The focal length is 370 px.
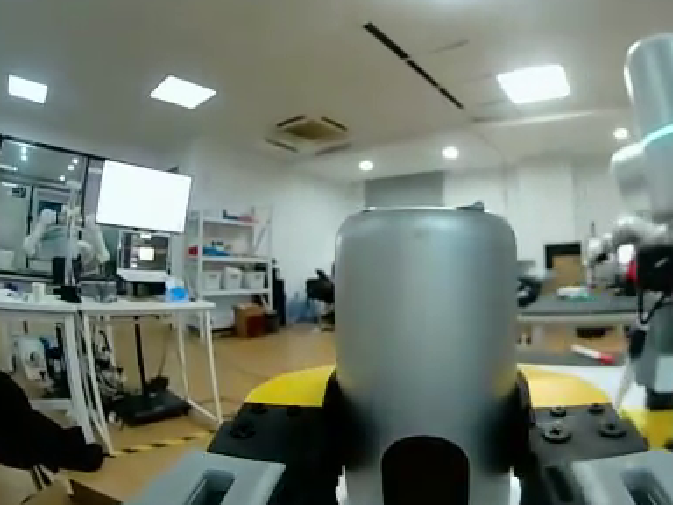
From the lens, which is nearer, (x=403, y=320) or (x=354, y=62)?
(x=403, y=320)

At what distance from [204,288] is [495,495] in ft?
15.238

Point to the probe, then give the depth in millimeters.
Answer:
[428, 358], 76 millimeters

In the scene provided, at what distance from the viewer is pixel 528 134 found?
3813mm

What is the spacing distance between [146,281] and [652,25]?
3.738m

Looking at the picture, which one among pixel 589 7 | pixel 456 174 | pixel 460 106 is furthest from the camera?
pixel 456 174

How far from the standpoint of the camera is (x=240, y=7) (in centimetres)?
212.8

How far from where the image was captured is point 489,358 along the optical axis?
0.076 meters

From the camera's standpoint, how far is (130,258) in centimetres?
197.2

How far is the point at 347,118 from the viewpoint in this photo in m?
4.031

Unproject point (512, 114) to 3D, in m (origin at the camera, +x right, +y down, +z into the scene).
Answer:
(1.895, -1.519, 3.547)

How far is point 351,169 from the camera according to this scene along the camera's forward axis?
18.463 feet

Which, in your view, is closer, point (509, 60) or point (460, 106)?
point (509, 60)

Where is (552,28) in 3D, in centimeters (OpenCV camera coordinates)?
(146.6, -160.6, 196.0)

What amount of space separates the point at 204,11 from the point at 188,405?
8.571 feet

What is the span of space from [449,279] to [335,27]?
279.9cm

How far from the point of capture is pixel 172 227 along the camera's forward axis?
2.163 m

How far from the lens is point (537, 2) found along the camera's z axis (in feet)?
5.693
